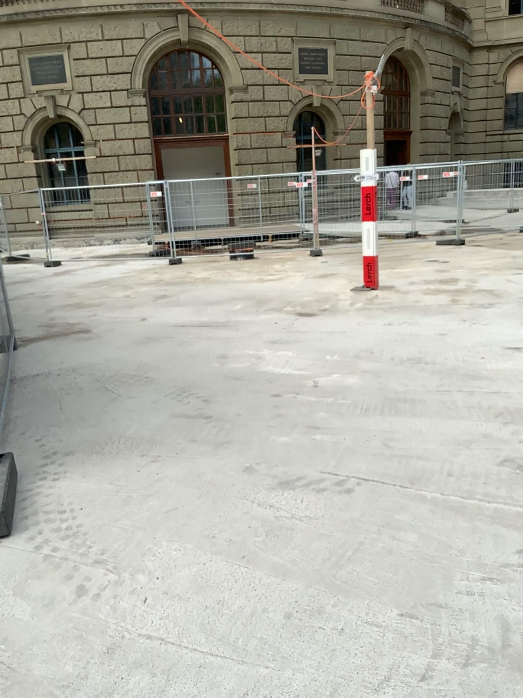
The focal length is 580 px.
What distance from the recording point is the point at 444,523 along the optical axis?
8.38ft

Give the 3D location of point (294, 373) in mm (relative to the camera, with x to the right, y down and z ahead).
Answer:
(262, 221, 4836)

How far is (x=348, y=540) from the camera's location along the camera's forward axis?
2475 mm

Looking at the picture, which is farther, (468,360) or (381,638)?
(468,360)

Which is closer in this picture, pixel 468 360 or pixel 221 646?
pixel 221 646

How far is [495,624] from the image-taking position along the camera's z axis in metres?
1.97

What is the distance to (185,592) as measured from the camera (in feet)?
7.25

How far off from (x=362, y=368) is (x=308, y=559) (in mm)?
2707

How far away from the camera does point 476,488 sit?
2.83 meters

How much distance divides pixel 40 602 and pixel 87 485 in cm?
90

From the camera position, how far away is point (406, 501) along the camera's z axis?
2.75 meters

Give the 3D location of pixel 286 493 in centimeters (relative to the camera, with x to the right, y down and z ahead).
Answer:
(12, 73, 289)

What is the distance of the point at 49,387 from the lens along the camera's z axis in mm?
4742

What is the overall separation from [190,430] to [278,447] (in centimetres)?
64

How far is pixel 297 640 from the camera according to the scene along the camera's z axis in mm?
1942

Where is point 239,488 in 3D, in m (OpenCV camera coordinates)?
(-0.12, 0.72, 2.96)

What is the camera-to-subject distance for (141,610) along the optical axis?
6.97 feet

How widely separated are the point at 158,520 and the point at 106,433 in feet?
3.97

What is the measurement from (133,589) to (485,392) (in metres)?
2.89

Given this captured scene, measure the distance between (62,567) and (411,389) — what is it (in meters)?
2.78
